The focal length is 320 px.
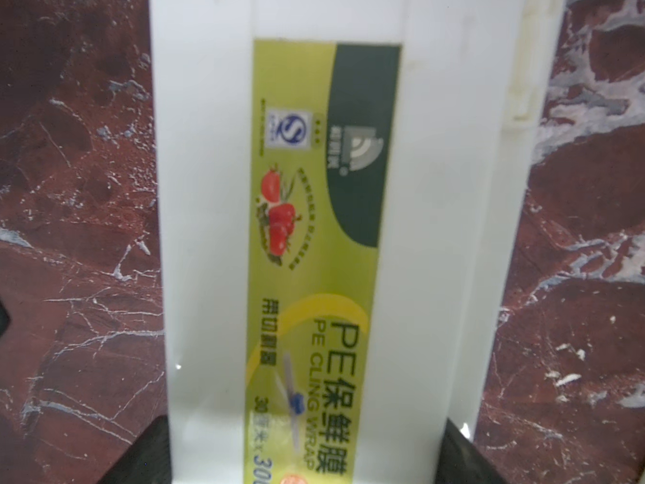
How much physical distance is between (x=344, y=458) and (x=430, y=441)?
23mm

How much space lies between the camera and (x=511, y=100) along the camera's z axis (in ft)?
0.225

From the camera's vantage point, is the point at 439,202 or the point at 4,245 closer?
the point at 439,202

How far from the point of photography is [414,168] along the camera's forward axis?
0.233 ft

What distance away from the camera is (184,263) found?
0.075 m

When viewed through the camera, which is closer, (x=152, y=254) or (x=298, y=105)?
(x=298, y=105)

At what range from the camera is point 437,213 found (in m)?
0.073

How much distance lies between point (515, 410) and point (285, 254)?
0.176 meters

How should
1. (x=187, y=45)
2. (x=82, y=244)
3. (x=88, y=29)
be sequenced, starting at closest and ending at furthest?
(x=187, y=45)
(x=88, y=29)
(x=82, y=244)

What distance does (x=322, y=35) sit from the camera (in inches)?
2.58

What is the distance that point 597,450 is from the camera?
187 millimetres

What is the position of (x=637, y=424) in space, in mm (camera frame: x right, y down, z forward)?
(164, 90, 183)

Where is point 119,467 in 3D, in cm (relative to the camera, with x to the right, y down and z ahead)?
(-4.6, 4.8, 7.0)

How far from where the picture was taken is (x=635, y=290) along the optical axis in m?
0.168

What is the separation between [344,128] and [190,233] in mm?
41

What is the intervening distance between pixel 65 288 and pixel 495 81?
22.0 centimetres

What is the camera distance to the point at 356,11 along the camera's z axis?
65 mm

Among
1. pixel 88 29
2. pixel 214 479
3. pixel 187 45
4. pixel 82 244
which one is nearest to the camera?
pixel 187 45

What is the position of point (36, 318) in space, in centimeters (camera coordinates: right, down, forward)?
(-17.3, 4.3, 18.2)

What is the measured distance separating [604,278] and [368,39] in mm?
171

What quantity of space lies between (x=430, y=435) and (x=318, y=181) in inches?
2.62

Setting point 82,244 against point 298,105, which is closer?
point 298,105

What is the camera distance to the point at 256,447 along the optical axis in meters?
0.086
